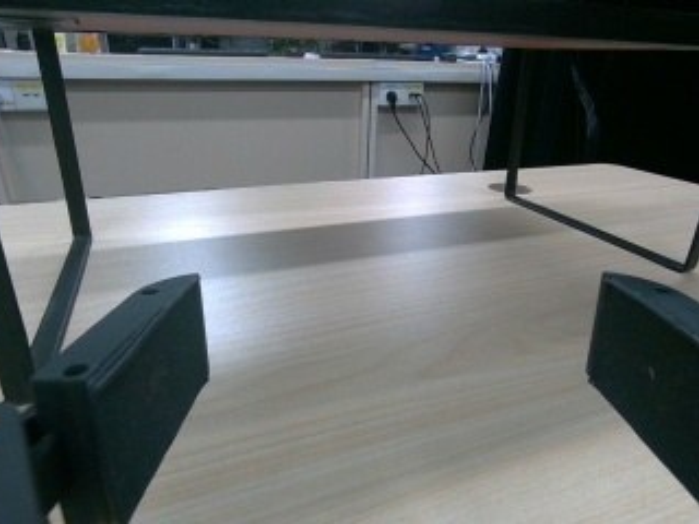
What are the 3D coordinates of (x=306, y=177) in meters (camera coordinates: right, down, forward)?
(-0.129, -0.256, 1.447)

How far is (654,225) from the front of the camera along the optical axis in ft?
1.15

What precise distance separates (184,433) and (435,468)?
7.8 cm

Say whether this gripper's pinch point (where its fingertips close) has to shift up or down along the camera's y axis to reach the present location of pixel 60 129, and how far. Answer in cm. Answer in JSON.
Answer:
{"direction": "up", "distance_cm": 8.2}

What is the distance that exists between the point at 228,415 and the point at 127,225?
8.51 inches

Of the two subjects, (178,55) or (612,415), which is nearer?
(612,415)

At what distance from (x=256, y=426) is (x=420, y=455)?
52mm

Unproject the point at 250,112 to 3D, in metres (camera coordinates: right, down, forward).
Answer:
(-0.277, -0.417, 1.323)

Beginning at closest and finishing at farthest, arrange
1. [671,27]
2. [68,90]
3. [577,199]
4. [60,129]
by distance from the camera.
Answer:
[671,27] → [60,129] → [577,199] → [68,90]

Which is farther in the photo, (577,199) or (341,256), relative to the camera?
(577,199)

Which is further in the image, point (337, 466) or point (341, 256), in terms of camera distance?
point (341, 256)

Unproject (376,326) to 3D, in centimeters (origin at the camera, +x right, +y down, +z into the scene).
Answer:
(1.2, 2.8, 20.9)

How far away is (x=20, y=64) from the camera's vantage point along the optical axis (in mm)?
1088

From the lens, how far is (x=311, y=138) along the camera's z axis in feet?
4.63

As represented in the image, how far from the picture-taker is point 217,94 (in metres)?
1.28

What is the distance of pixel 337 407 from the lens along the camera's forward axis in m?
0.16

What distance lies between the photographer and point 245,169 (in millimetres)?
1377

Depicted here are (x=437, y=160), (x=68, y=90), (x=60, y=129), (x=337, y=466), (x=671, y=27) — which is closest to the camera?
(x=337, y=466)

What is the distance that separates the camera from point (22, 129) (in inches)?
45.43

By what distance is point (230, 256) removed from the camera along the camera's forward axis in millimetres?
279

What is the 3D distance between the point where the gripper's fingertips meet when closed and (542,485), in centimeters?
7.2

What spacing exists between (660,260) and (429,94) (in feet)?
4.27

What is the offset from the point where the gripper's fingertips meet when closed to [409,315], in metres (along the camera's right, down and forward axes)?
(0.015, 0.018, 0.106)

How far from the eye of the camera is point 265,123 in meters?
1.35

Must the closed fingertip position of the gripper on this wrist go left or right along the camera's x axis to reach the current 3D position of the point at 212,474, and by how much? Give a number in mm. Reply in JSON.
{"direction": "left", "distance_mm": 51}

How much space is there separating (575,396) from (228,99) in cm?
129.4

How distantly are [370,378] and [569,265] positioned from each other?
0.16m
